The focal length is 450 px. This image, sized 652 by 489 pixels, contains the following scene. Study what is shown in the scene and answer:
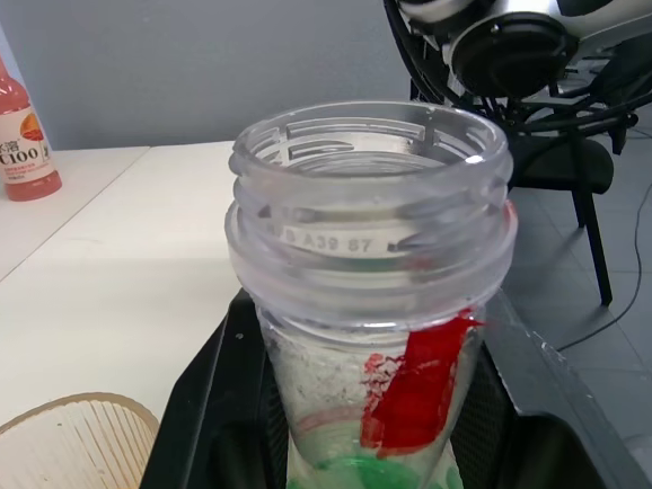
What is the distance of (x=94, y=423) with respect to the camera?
0.505 feet

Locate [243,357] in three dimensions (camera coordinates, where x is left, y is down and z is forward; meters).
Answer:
(0.012, 0.016, 0.064)

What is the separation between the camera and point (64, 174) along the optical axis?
0.596 metres

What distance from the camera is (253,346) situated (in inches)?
2.59

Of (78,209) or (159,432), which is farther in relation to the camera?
(78,209)

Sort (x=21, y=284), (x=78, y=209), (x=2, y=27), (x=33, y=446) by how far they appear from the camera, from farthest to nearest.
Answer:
1. (x=2, y=27)
2. (x=78, y=209)
3. (x=21, y=284)
4. (x=33, y=446)

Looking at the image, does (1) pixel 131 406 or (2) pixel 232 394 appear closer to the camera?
(2) pixel 232 394

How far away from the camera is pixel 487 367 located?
2.47 inches

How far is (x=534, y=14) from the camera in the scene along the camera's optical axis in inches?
9.27

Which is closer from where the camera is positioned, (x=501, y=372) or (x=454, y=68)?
(x=501, y=372)

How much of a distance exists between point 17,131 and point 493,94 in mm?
510

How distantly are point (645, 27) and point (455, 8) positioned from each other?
0.102 m

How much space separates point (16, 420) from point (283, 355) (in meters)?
0.134

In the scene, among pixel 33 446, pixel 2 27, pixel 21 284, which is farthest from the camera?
pixel 2 27

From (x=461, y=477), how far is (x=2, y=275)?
443 mm

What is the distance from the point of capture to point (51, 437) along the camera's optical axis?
14.9 centimetres

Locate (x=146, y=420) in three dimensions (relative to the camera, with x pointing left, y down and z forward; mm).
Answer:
(62, 60, 149)

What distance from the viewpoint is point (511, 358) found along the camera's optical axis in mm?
62

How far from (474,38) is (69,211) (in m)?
0.453

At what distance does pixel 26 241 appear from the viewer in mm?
437

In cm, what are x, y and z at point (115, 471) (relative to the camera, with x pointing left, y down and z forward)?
(7.9, 8.5, 16.3)

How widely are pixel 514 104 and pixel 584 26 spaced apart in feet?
0.187

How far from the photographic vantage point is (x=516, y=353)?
6.3 cm
